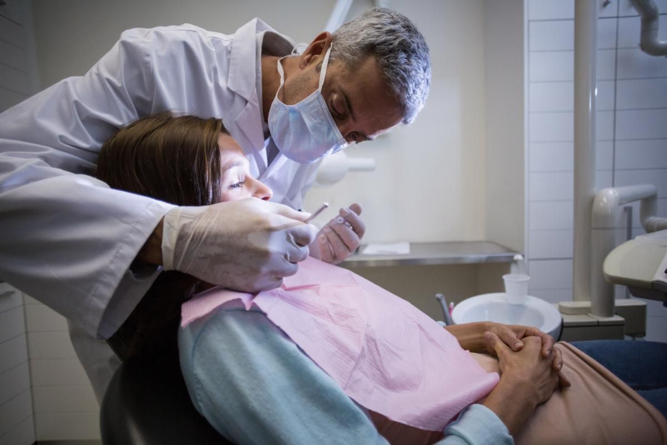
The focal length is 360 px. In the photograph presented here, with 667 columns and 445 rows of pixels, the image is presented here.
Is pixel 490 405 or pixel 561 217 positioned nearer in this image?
pixel 490 405

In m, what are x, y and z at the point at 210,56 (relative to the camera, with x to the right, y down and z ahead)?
(-0.39, -0.52, 1.15)

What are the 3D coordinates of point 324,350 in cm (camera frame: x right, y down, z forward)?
(-2, 23, 64)

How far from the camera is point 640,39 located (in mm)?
1507

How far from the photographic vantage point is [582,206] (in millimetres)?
1397

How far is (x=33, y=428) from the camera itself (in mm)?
2203

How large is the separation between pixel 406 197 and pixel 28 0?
101 inches

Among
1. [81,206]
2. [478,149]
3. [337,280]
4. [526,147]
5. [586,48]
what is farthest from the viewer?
[478,149]

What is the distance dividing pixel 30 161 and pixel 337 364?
0.73m

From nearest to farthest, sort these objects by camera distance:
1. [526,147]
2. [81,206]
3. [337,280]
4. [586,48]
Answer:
[81,206] → [337,280] → [586,48] → [526,147]

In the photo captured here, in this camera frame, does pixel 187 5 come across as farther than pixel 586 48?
Yes

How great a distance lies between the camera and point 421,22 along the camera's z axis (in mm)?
2281

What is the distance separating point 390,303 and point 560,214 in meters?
1.61

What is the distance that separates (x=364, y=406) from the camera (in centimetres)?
63

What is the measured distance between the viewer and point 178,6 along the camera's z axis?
2.21 meters

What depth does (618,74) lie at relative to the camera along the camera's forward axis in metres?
1.68

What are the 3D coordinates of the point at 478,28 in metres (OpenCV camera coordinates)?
(0.91, -1.22, 2.29)

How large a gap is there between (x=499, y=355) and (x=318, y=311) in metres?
0.48

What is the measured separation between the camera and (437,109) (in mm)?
2338

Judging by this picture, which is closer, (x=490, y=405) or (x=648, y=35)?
(x=490, y=405)

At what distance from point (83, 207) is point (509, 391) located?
35.4 inches

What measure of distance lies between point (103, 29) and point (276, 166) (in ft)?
5.81

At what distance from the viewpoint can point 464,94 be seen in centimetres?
233
